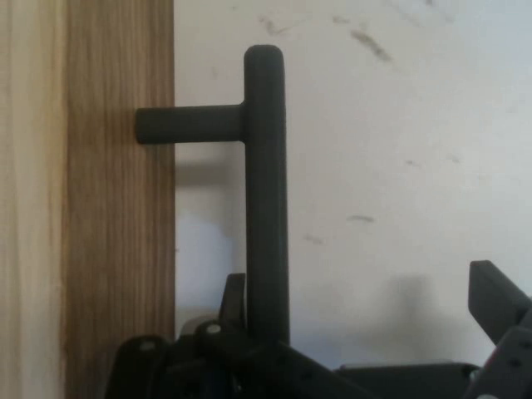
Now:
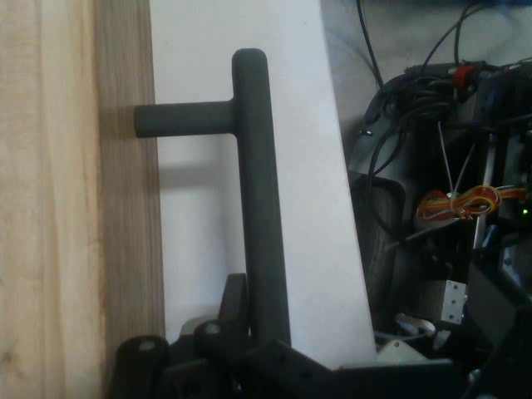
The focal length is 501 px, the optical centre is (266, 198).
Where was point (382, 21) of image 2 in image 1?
out of view
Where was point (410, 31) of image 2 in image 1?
out of view
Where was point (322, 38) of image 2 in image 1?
out of view
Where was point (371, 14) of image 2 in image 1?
out of view
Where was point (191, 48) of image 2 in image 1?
out of view
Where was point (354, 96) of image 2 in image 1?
out of view
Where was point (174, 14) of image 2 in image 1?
out of view
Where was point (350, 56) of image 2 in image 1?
out of view
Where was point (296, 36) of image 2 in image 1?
out of view
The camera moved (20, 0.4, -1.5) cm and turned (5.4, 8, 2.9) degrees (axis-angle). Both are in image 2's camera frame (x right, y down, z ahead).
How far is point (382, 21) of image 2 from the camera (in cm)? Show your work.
Same point in image 1: out of view, so can't triangulate
Estimated depth ≈ 75.9 cm
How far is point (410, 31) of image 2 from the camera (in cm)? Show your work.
Same point in image 1: out of view, so can't triangulate
Estimated depth ≈ 75.9 cm
